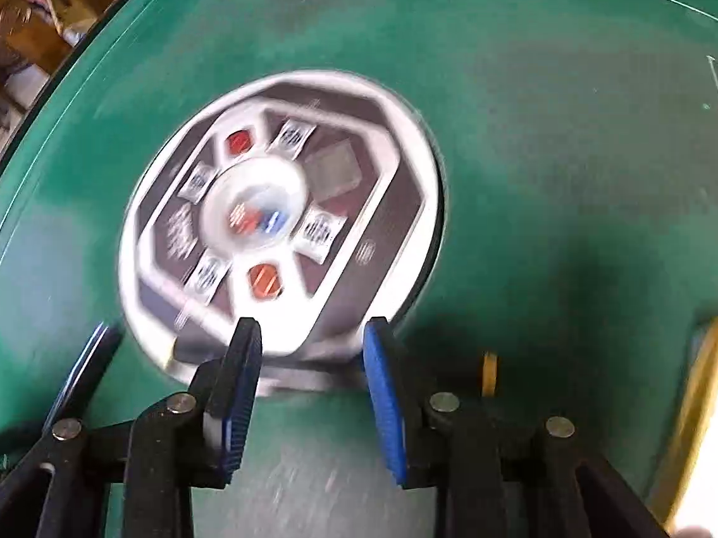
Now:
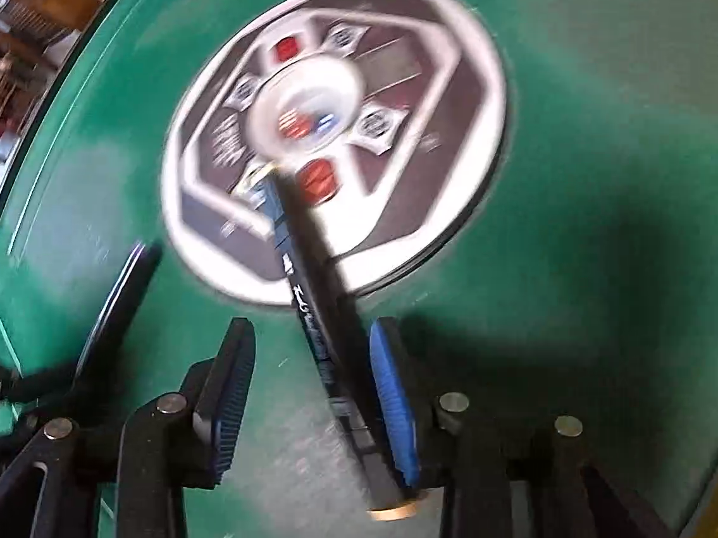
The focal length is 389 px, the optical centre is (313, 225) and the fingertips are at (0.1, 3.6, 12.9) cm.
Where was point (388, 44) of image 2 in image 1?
[333, 147]
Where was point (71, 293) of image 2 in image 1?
[34, 359]
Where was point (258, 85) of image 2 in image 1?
[211, 178]
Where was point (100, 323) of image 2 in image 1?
[64, 394]
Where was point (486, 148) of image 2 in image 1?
[417, 257]
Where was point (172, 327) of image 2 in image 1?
[131, 406]
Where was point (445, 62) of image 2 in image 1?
[385, 170]
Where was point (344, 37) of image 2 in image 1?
[293, 136]
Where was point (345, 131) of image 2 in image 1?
[290, 235]
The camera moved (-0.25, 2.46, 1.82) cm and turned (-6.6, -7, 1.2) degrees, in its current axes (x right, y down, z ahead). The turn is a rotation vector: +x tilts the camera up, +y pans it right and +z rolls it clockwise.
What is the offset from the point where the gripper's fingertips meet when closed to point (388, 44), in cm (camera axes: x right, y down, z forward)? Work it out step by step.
Same point in image 1: (333, 147)
Lens distortion: too large to triangulate
Estimated depth ~ 17.8 cm
Right of the camera ~ 3.8 cm
Down from the camera ~ -9.1 cm
From the fingertips = (right, down, depth) - fingertips = (3.8, -9.1, 17.8) - (0.1, 3.6, 12.9) = (3.7, -12.7, 4.9) cm
Between the fingers? no
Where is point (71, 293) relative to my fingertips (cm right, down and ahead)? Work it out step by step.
Same point in image 1: (34, 359)
Lens distortion: too large to triangulate
Estimated depth ~ 23.9 cm
Right of the camera ~ -17.5 cm
Down from the camera ~ 4.9 cm
From the fingertips = (right, down, depth) - fingertips = (-17.5, 4.9, 23.9) - (0.1, 3.6, 12.9) = (-17.6, 1.3, 11.0) cm
Between the fingers? no
